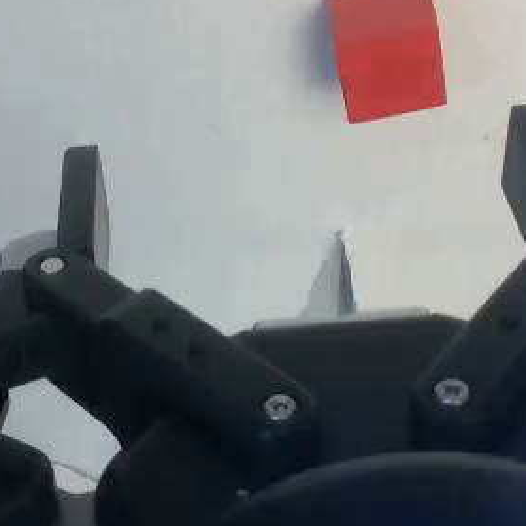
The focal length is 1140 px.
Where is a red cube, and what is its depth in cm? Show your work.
Position in the image: (383, 21)
Edges: (337, 57), (439, 37)
Apparent size = √((439 - 337)² + (57 - 37)²) = 104 px
Real size ≈ 4.8 cm
Distance = focal length × real size / apparent size = 1140 × 4.8 / 104 = 52.6 cm
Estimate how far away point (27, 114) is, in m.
0.644
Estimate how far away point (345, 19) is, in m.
0.566
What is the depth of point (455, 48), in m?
0.609
